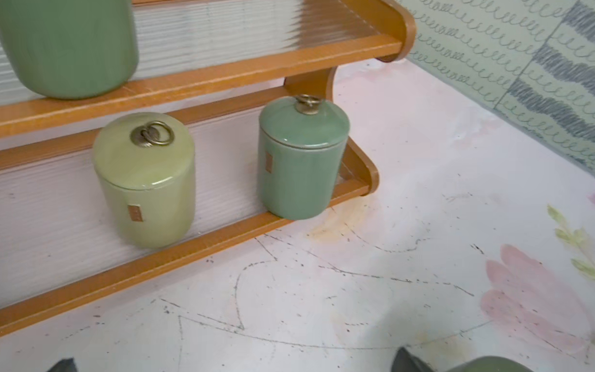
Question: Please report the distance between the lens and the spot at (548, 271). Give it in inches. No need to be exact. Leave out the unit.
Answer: 16

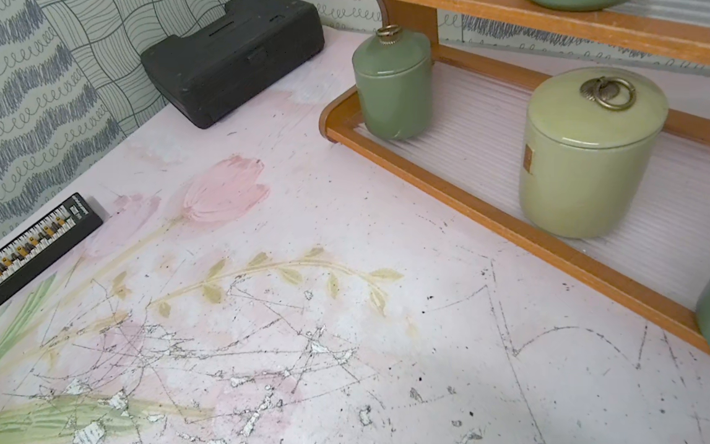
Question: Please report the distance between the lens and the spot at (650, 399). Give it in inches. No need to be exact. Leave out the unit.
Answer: 10

